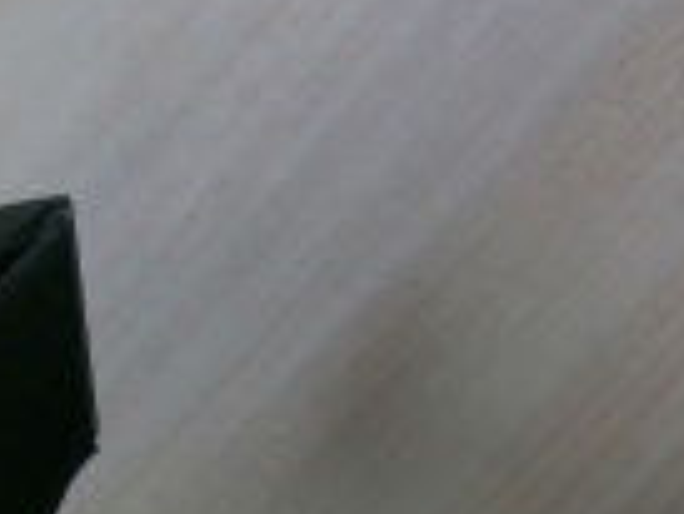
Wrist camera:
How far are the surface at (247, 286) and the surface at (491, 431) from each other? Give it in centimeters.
3.3
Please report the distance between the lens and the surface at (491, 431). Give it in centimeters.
12.2
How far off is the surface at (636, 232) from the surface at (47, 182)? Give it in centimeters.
7.1
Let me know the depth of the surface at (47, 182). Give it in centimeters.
13.8
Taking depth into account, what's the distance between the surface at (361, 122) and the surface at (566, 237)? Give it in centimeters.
2.8
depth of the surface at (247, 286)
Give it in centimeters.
13.0
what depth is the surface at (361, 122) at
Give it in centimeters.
12.8
